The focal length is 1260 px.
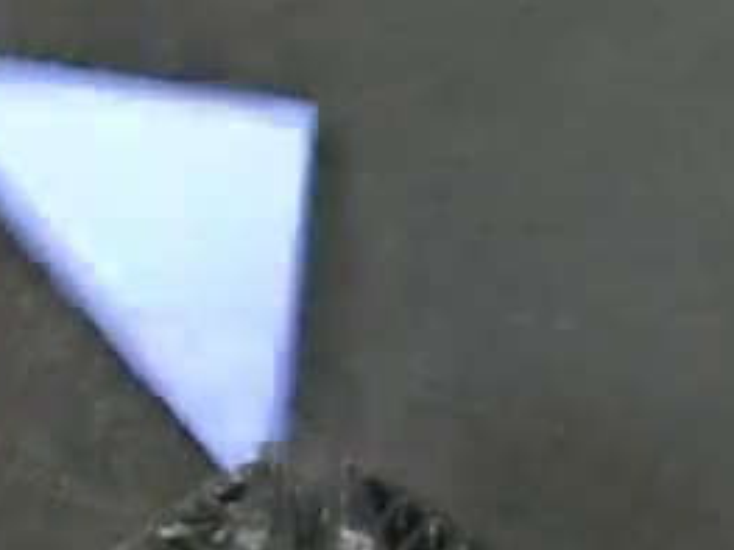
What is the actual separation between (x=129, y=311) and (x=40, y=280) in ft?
0.044

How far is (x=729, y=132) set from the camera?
0.579 ft

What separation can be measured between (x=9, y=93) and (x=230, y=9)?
2.9 centimetres

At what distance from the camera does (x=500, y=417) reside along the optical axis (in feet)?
0.598

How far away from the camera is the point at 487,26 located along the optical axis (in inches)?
6.58

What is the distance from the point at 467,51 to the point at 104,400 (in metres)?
0.067

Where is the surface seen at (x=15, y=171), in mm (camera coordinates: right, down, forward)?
(-43, -13, 157)

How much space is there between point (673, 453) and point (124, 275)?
86mm

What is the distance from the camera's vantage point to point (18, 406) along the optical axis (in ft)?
0.558

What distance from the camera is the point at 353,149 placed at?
169 millimetres

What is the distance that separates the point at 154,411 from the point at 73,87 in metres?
0.046

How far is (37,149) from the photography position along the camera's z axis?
0.157m

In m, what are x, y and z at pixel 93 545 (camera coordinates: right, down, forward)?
(-0.038, 0.038, 0.177)

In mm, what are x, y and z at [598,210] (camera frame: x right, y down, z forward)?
(32, -9, 176)

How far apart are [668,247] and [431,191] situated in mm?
36

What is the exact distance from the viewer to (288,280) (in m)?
0.165

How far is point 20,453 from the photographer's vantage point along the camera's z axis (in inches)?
6.77

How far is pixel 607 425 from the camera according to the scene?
18.5 centimetres
